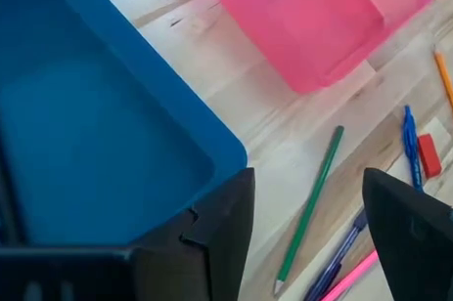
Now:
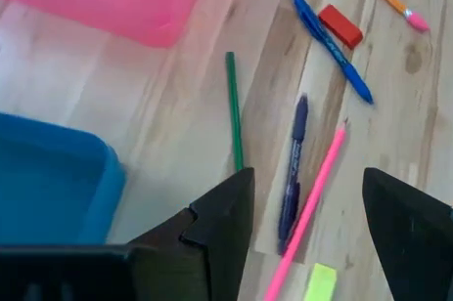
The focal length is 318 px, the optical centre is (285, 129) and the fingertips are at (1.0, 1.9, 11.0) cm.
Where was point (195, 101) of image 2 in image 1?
[298, 147]
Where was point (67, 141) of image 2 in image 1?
[202, 122]
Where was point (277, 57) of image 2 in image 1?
[372, 151]
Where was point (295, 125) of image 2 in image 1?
[361, 214]
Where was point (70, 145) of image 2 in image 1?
[200, 128]
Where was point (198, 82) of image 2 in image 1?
[307, 134]
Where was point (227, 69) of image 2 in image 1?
[332, 138]
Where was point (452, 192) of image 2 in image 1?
out of view
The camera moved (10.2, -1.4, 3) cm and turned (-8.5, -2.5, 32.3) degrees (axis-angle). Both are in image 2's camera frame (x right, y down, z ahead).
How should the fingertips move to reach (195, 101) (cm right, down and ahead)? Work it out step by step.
Match in image 1: (298, 147)
Lens distortion: small
With the camera's turn undone = (298, 147) rotated by (8.5, 2.5, -32.3) degrees = (306, 89)
Disparity in x = 306 - 195 = 111 px
Pixels from centre = 306 - 285 = 21 px
Depth = (focal length * move right - pixels from centre * move ahead) / disparity = (318 * 10.2 - 21 * 3) / 111 = (3243.6 - 63) / 111 = 3180.6 / 111 = 28.7 cm
Right of the camera = (x - centre x) * depth / focal length = (195 - 285) * 28.7 / 318 = -8.1 cm
Down from the camera = (y - centre y) * depth / focal length = (101 - 129) * 28.7 / 318 = -2.5 cm
Offset = (right, down, depth) - fingertips = (-8.1, -2.5, 28.7) - (1.0, 1.9, 11.0) = (-9.1, -4.4, 17.7) cm
If I closed now, would that point be between the fingertips? no
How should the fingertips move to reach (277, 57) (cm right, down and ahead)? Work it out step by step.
Match in image 1: (372, 151)
Lens distortion: small
With the camera's turn undone = (372, 151) rotated by (8.5, 2.5, -32.3) degrees = (373, 51)
Disparity in x = 373 - 277 = 96 px
Pixels from centre = 373 - 285 = 88 px
Depth = (focal length * move right - pixels from centre * move ahead) / disparity = (318 * 10.2 - 88 * 3) / 96 = (3243.6 - 264) / 96 = 2979.6 / 96 = 31.0 cm
Right of the camera = (x - centre x) * depth / focal length = (277 - 285) * 31.0 / 318 = -0.8 cm
Down from the camera = (y - centre y) * depth / focal length = (57 - 129) * 31.0 / 318 = -7.0 cm
Offset = (right, down, depth) - fingertips = (-0.8, -7.0, 31.0) - (1.0, 1.9, 11.0) = (-1.8, -8.9, 20.0) cm
If I closed now, would that point be between the fingertips? no
